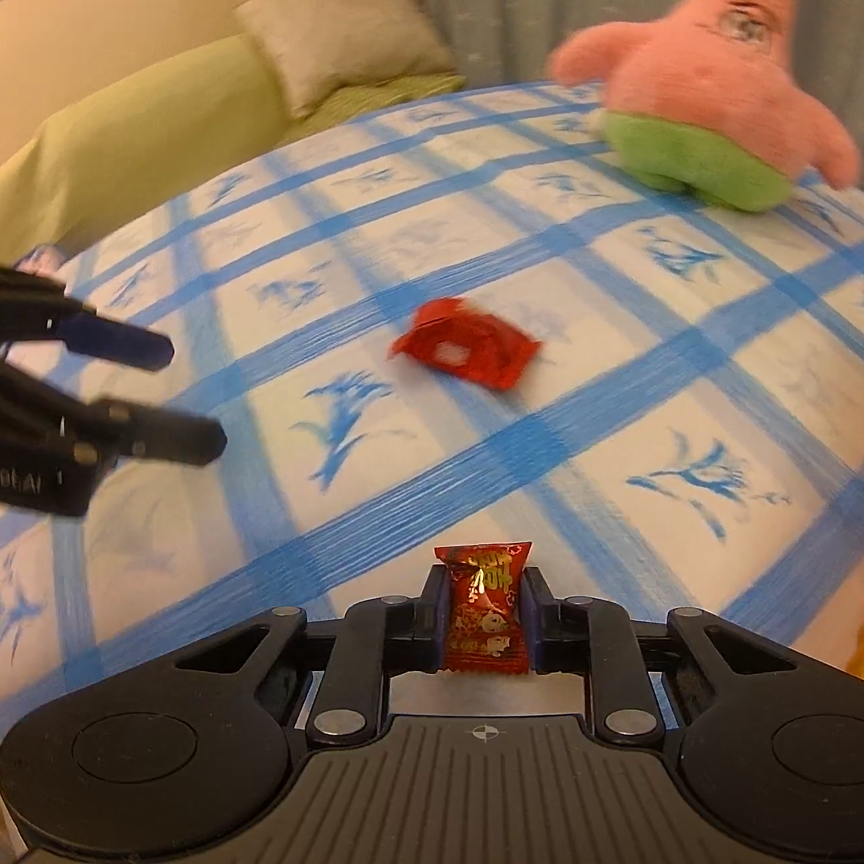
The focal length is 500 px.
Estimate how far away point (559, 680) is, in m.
0.15
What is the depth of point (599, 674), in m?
0.07
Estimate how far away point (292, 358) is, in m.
0.24
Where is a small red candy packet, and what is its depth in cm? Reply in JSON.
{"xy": [486, 609], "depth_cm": 13.5}
